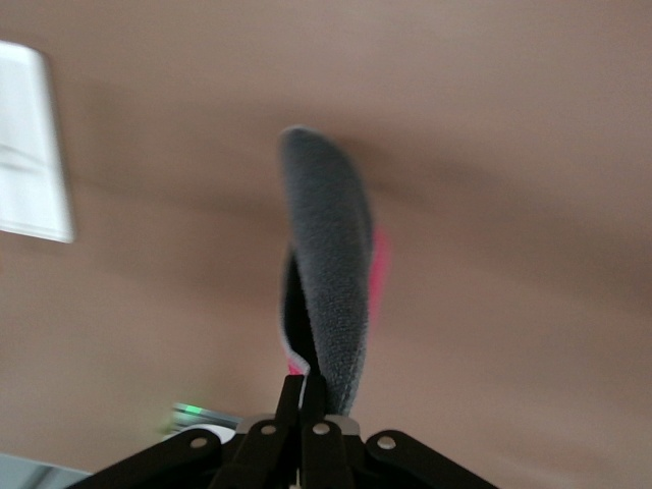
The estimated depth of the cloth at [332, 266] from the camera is 178mm.
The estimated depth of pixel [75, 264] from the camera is 569mm.
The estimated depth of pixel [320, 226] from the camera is 190mm.
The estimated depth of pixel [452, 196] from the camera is 463mm.
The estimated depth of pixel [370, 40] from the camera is 399mm.
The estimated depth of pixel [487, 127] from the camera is 425mm.
